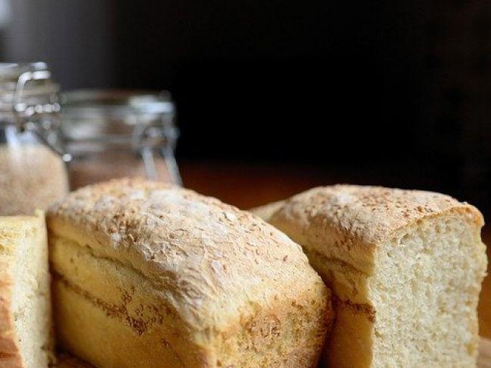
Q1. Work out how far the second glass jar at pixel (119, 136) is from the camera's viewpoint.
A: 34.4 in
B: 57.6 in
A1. A: 34.4 in

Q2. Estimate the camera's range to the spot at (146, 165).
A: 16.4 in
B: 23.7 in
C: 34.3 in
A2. C: 34.3 in

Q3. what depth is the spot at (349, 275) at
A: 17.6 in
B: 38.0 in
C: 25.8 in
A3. C: 25.8 in

